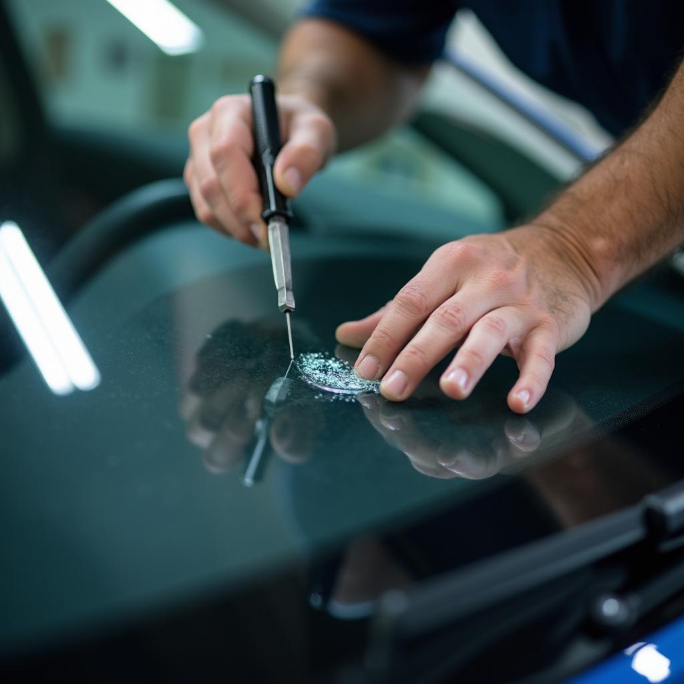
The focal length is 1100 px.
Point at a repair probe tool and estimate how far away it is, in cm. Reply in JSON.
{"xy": [270, 190], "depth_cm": 67.5}
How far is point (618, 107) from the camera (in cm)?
88.9
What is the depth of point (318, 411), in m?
0.528
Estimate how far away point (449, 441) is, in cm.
50.9
